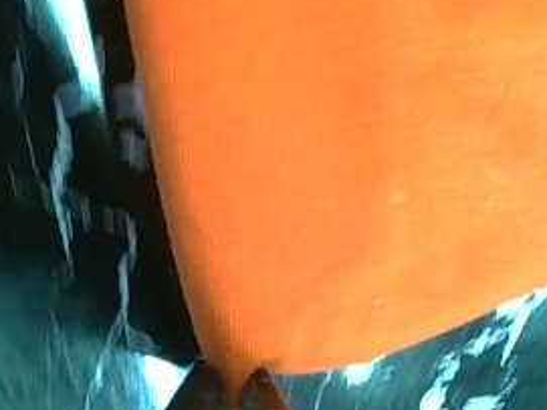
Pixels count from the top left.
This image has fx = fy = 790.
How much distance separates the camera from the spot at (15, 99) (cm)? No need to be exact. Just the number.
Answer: 11
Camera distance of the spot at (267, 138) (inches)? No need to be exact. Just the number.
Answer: 5
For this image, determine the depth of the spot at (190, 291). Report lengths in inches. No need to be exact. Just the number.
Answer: 5
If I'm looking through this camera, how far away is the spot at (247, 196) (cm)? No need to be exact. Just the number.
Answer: 13
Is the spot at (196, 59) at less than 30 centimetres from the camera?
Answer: Yes.
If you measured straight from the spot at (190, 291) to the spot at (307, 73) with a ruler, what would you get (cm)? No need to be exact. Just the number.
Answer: 4
